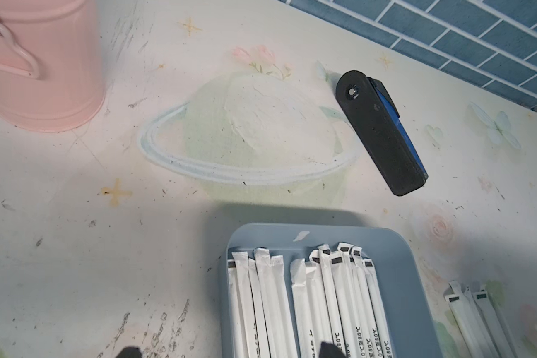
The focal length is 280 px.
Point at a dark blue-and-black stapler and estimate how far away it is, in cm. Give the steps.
Location: (381, 135)
Edge pixels: (347, 71), (416, 189)
Apparent span = sqrt((416 - 347)^2 + (189 - 71)^2) = 137 px
Real span: about 16.0 cm
Depth = focal length * real span / apparent span = 280 * 16.0 / 137 = 32.7 cm
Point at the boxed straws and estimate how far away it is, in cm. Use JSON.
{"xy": [279, 313], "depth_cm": 22.7}
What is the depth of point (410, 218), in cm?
34.1
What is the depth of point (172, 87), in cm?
29.1
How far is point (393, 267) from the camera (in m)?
0.274
